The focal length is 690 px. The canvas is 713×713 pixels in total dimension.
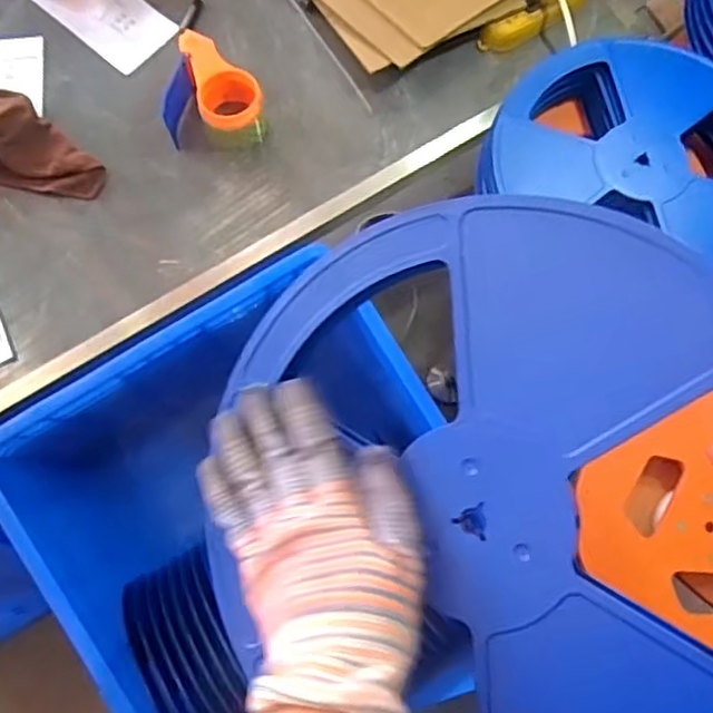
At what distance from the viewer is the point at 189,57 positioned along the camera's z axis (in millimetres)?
888

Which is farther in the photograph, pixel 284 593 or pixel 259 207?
pixel 259 207

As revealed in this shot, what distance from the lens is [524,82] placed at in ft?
2.596

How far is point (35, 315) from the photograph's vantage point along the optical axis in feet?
2.812

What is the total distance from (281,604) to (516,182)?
0.555 meters

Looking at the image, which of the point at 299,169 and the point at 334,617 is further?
the point at 299,169

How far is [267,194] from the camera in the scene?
2.949 feet

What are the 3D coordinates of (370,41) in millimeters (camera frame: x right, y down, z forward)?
(19, -421, 929)

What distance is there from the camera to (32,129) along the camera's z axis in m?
0.889

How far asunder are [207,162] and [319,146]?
0.148 meters

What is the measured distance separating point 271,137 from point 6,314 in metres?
0.407

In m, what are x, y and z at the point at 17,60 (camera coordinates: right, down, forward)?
(-0.467, -0.407, 0.956)

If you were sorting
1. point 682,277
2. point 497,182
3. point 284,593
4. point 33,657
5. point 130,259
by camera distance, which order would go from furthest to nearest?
point 33,657 > point 130,259 > point 497,182 > point 284,593 > point 682,277

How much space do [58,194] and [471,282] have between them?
0.722m

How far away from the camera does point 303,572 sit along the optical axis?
0.339 metres

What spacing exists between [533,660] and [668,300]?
18.2 centimetres

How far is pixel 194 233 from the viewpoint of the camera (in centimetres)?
89.3

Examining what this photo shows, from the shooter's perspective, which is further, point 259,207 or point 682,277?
point 259,207

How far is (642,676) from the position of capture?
12.47 inches

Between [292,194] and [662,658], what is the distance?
28.24 inches

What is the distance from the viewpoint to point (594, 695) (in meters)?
0.326

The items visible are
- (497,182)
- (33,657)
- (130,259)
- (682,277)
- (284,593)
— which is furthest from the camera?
(33,657)

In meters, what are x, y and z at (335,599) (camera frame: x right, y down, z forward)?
(-0.010, 0.115, 0.327)
